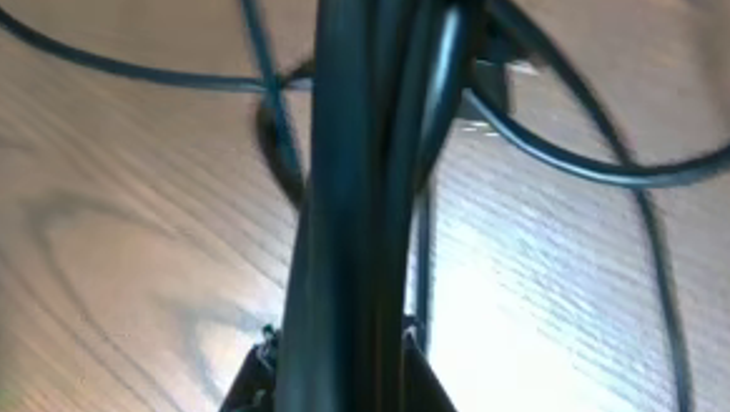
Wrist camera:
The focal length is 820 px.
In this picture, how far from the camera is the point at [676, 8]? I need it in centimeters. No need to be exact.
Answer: 30 centimeters
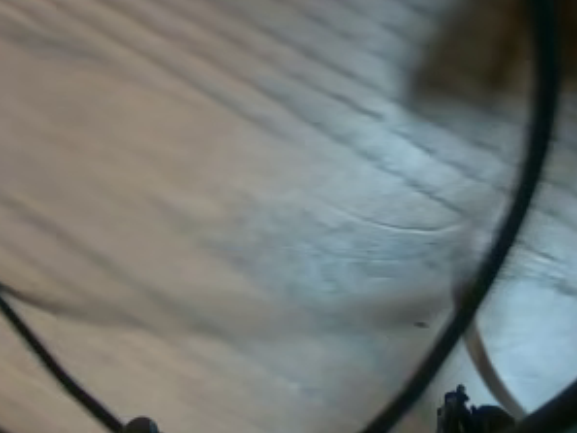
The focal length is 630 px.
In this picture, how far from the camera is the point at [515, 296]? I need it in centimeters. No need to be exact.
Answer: 15 centimeters
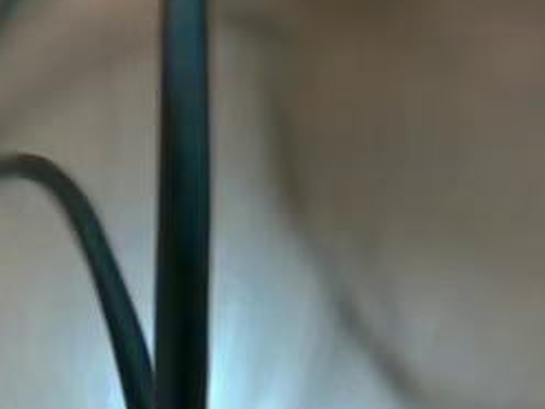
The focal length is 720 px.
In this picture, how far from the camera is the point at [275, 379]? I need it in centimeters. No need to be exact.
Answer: 19 centimeters
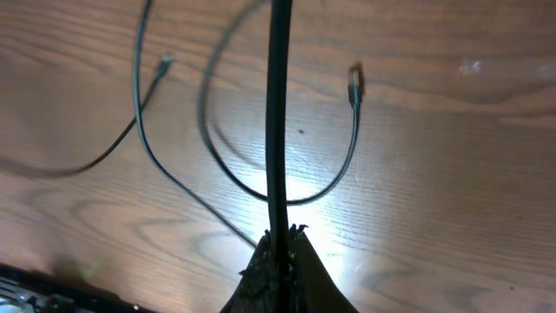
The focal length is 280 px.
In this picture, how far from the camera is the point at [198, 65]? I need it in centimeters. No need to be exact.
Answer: 30 centimeters
